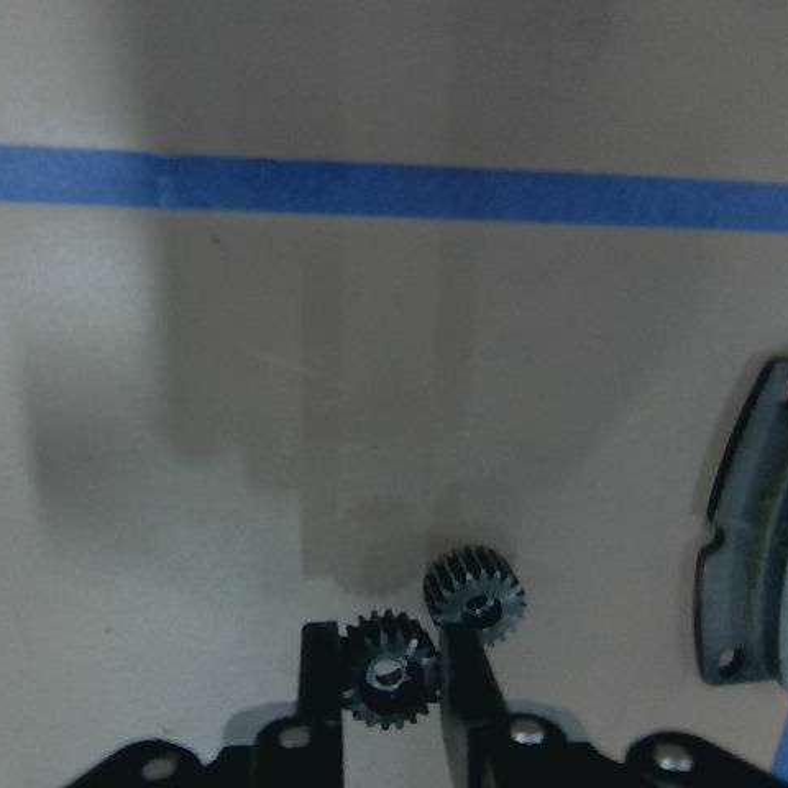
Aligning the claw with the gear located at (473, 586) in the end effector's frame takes 2 cm to the right and 1 cm up.
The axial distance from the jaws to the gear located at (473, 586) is 1 cm.
